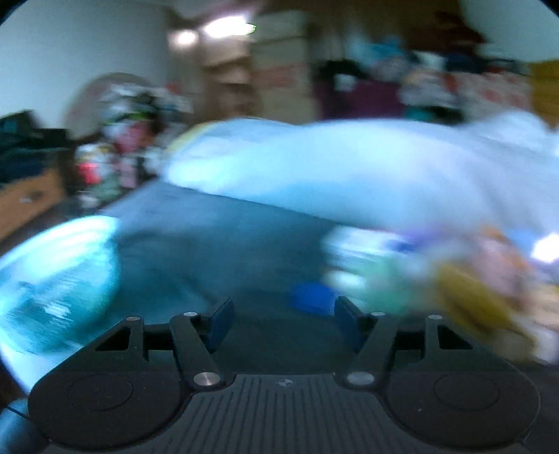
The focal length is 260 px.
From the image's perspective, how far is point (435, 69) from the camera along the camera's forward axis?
120.0cm

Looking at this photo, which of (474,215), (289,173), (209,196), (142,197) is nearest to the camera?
(474,215)

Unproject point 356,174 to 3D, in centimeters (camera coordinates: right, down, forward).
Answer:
(14.3, -13.6, 50.5)

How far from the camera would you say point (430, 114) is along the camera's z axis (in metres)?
1.387

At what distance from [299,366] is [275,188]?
44.4 centimetres

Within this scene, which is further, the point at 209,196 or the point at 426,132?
the point at 209,196

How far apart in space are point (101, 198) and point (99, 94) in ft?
3.393

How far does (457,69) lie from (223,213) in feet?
5.302

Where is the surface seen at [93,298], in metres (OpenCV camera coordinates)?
(-0.304, 0.090, 0.332)

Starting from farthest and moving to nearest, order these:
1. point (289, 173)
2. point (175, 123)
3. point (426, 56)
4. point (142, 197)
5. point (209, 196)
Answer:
point (175, 123) > point (426, 56) > point (142, 197) > point (209, 196) > point (289, 173)

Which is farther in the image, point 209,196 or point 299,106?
point 299,106

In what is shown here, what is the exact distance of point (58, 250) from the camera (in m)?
0.426

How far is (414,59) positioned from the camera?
129.8cm

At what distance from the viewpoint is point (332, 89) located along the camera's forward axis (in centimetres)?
151.7

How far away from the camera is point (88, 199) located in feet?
4.585

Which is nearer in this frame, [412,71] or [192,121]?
[412,71]

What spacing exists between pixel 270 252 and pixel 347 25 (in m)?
2.098

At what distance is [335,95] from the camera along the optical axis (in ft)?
4.997

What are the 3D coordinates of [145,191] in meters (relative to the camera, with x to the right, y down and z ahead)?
(-0.631, -0.226, 1.060)

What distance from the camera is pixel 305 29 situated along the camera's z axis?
4.681 ft

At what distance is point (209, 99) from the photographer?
8.610 feet

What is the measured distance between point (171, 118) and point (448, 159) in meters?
2.479

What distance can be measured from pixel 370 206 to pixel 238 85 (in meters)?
3.268
